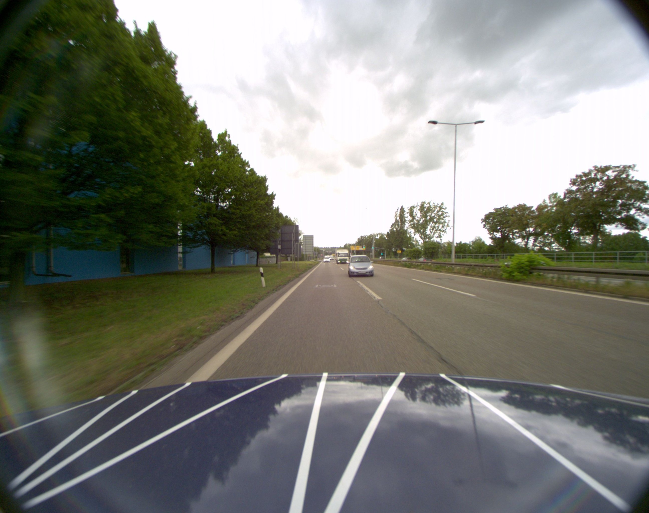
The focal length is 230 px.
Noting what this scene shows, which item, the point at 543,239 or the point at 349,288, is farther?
the point at 543,239

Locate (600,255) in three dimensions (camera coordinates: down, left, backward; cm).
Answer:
(-53, -3642, -3020)

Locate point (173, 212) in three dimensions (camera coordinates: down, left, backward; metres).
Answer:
(-1.59, 5.22, -7.84)

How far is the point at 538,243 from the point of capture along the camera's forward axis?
1631 inches

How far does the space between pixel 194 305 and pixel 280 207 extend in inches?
1115

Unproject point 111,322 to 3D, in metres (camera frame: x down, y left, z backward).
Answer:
(1.64, 5.55, -5.89)

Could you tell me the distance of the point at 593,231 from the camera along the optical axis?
90.7 ft

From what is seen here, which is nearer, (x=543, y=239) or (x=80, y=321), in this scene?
(x=80, y=321)

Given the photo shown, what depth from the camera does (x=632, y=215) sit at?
2691 centimetres

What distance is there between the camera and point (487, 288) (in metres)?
9.99

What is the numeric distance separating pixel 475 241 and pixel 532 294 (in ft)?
190

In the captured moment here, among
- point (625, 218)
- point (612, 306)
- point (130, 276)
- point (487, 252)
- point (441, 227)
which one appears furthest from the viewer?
point (441, 227)

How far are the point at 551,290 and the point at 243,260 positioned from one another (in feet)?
130

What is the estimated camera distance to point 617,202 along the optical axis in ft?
88.2

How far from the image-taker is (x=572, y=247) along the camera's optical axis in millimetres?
32168

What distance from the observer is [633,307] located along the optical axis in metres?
6.22

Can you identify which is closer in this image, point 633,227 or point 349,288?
point 349,288

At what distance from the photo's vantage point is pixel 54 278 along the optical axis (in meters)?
11.6

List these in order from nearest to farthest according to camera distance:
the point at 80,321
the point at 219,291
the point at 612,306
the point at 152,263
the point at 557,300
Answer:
the point at 80,321, the point at 612,306, the point at 557,300, the point at 219,291, the point at 152,263

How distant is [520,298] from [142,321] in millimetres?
11646

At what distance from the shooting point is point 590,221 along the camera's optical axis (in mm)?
26491

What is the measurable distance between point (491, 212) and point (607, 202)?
2036 centimetres

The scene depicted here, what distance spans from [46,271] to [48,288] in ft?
5.29
